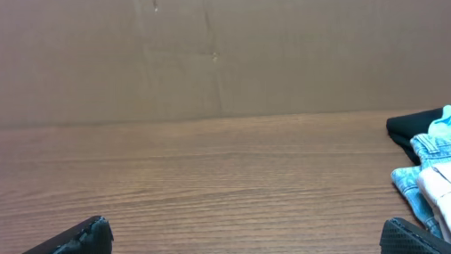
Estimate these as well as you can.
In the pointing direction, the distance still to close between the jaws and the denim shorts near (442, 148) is 25 cm.
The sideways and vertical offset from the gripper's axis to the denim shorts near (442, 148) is 25 cm to the right and 11 cm down.
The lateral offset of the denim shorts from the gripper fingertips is 25 cm to the right.
